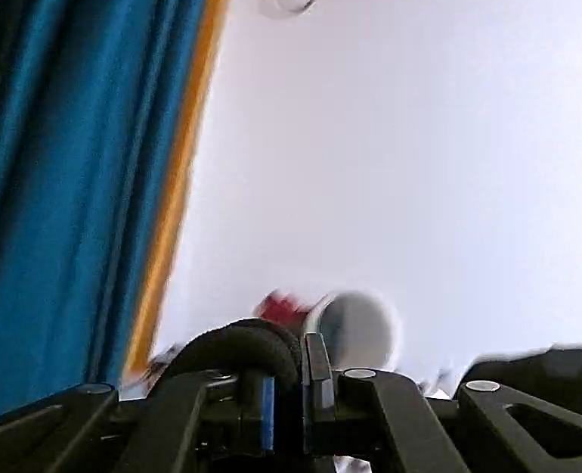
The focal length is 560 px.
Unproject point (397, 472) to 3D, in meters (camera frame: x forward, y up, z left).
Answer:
(0.072, -0.032, -0.014)

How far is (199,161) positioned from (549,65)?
36.21 inches

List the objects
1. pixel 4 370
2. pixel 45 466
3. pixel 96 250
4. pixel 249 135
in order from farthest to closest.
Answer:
pixel 249 135 → pixel 96 250 → pixel 4 370 → pixel 45 466

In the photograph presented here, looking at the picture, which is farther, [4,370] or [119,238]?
[119,238]

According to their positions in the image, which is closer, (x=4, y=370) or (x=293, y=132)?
(x=4, y=370)

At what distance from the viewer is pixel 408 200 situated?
51.66 inches

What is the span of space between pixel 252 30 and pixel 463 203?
702 mm

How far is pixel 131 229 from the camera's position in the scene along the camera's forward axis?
915 millimetres

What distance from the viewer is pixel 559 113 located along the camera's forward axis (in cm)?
125.4

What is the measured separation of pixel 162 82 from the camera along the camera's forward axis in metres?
0.933

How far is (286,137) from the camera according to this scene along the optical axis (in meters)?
1.377

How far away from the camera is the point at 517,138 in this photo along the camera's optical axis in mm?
1273

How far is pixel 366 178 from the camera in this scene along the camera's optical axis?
1.333 meters

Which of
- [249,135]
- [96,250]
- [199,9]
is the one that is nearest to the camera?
[96,250]

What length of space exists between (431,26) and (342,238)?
58.4 cm

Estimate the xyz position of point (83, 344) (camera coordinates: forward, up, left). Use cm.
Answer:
(82.1, -16.8, 31.9)

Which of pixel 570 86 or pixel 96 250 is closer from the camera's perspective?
pixel 96 250

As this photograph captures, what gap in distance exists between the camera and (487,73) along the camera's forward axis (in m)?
1.298

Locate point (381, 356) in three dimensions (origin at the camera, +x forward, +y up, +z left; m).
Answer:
(1.234, -0.269, -0.201)

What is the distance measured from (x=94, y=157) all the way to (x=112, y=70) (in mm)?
134

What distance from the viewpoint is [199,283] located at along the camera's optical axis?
136.7 centimetres

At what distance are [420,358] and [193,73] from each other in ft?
2.640

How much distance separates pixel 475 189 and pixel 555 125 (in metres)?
0.264
